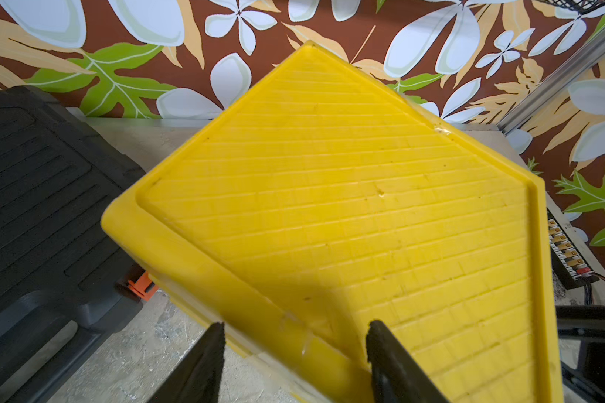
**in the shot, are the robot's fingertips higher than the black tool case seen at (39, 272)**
no

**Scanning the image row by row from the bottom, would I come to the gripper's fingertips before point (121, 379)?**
no

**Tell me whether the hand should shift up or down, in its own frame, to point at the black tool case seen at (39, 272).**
down

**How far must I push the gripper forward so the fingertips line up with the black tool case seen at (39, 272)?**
~9.4 centimeters

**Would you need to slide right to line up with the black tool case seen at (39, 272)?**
no

